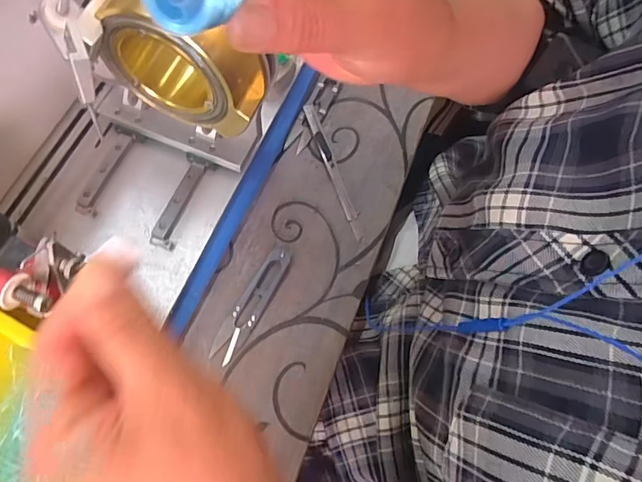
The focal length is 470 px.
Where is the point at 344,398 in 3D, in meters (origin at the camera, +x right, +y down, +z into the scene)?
(0.019, 0.133, 0.401)

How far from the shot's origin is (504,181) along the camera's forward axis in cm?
26.5

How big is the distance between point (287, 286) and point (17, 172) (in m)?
0.25

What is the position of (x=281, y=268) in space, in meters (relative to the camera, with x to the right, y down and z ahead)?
(-0.034, 0.024, 0.395)

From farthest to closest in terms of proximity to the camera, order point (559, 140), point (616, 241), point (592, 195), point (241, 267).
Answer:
point (241, 267)
point (559, 140)
point (592, 195)
point (616, 241)

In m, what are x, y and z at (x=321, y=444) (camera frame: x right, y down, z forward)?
(-0.001, 0.193, 0.448)

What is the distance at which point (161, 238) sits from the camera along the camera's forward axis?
37.9cm

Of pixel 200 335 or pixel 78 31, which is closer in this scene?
pixel 78 31

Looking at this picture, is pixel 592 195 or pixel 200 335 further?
pixel 200 335

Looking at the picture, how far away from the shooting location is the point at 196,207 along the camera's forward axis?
388 mm

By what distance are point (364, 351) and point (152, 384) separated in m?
0.26

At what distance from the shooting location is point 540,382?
0.21m

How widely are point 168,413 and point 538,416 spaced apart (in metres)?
0.15

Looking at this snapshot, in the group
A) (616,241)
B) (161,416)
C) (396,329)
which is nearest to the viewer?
(161,416)

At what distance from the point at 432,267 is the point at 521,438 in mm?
123

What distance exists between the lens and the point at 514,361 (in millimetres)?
221

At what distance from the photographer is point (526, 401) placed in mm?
208

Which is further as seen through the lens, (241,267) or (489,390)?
(241,267)

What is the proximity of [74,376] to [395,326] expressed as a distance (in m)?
0.24

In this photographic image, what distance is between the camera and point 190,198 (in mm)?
390

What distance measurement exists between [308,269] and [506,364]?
20.5cm

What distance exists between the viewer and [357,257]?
0.41 m

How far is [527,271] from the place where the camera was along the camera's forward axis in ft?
0.77
